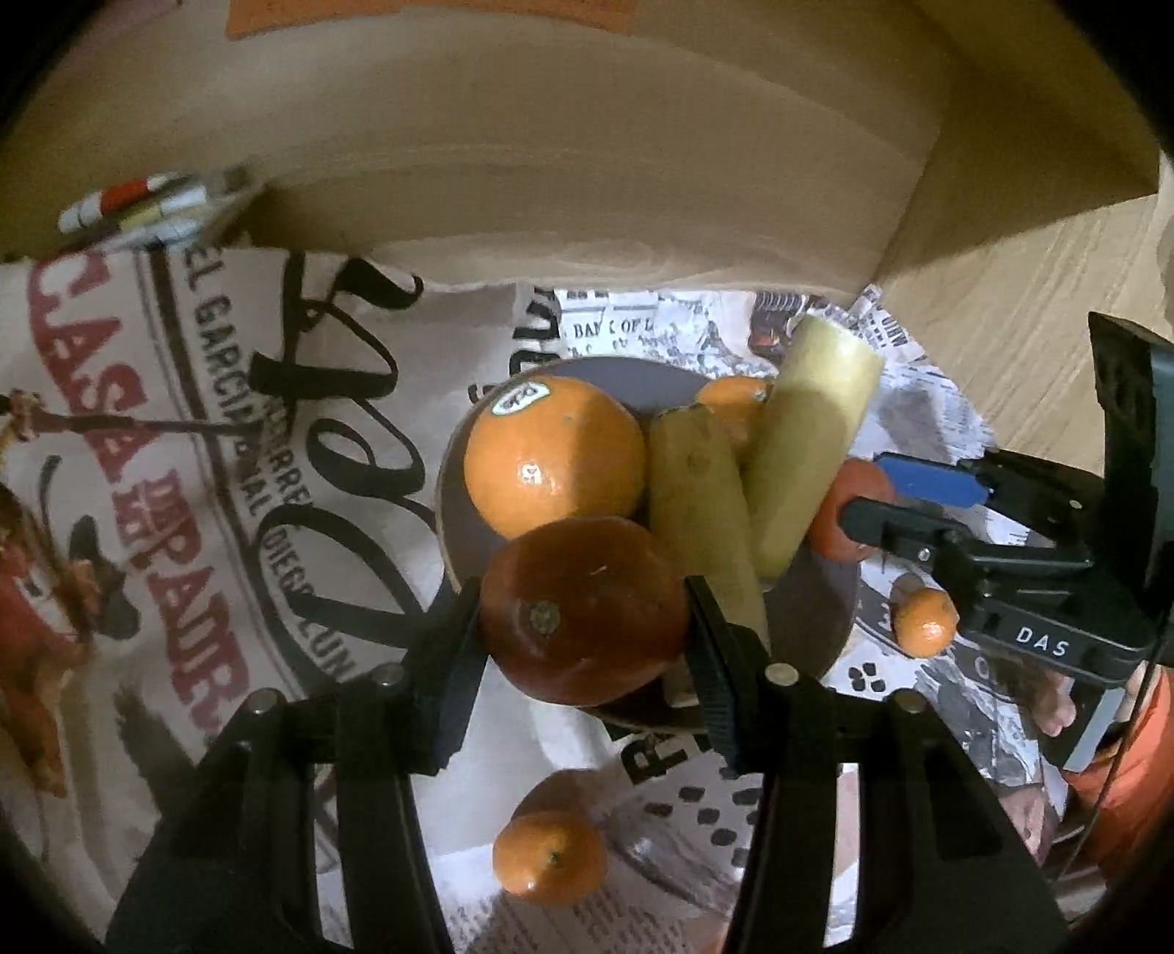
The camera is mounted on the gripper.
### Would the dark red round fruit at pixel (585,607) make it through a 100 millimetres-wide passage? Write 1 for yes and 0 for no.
1

